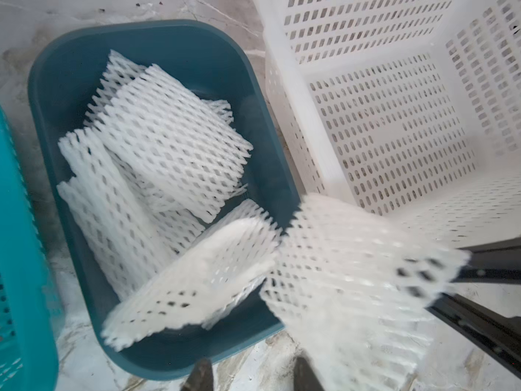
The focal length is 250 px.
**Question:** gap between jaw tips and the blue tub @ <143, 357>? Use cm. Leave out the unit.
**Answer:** 11.2

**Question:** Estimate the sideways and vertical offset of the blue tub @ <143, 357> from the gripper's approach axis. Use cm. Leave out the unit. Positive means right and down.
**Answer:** -7.7, 6.1

